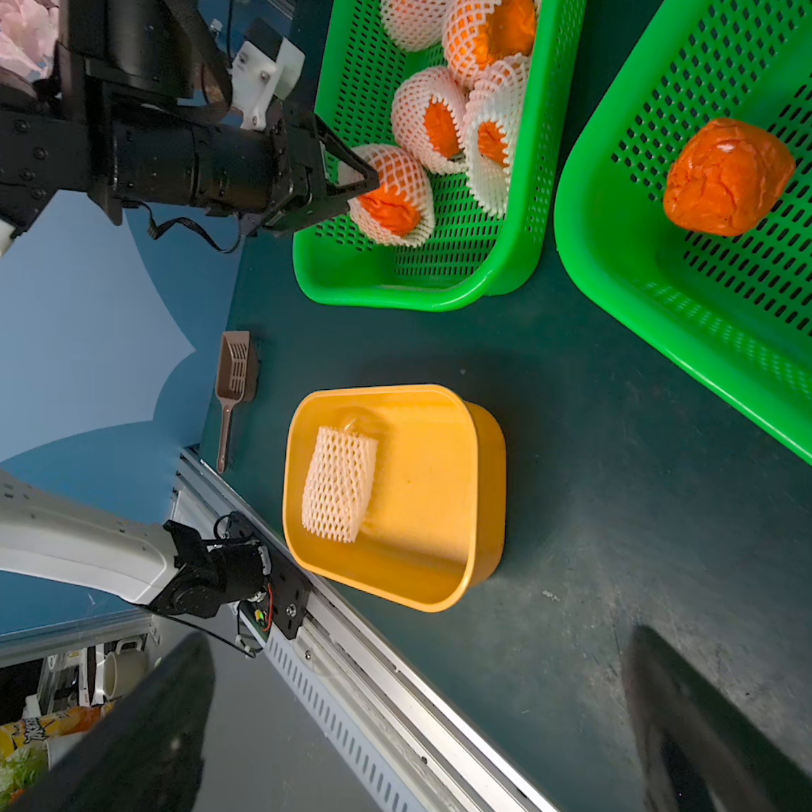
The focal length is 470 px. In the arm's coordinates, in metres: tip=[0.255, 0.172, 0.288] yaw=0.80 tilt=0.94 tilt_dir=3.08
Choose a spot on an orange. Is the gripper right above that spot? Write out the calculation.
Orange: at (732, 171)
Where the gripper would land: (704, 553)
Error right in the picture ≈ 0.045 m
Error up in the picture ≈ 0.195 m
Picture right, in the arm's axes = (cos(yaw), sin(yaw)) = (cos(0.80), sin(0.80)) = (0.697, 0.717)
Picture up, in the arm's axes = (-sin(yaw), cos(yaw)) = (-0.717, 0.697)
Move = error right × picture right + error up × picture up = 0.045 × (0.697, 0.717) + 0.195 × (-0.717, 0.697) = (-0.108, 0.168) m
Goal = tip + move = (0.255, 0.172) + (-0.108, 0.168) = (0.147, 0.340) m
Length of the move = √((-0.108)² + 0.168²) = 0.200 m
Lined up (within 0.02 m)? 0.200 ≥ 0.02, so no
